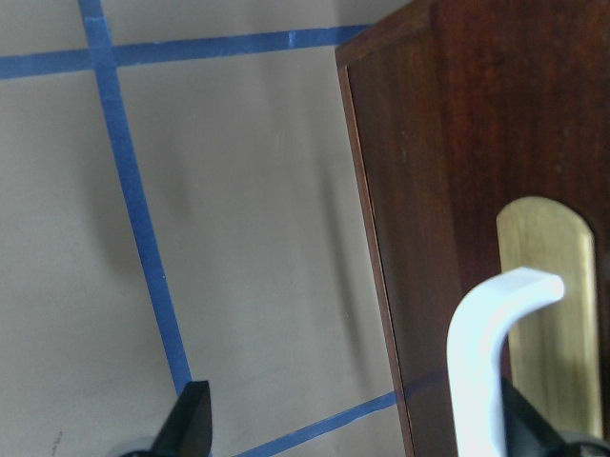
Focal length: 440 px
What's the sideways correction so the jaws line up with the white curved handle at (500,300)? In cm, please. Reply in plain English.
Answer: Roughly 4.7 cm to the right for the white curved handle at (500,300).
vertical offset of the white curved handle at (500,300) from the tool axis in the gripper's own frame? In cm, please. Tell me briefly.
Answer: Moving 3.8 cm up aligns it.
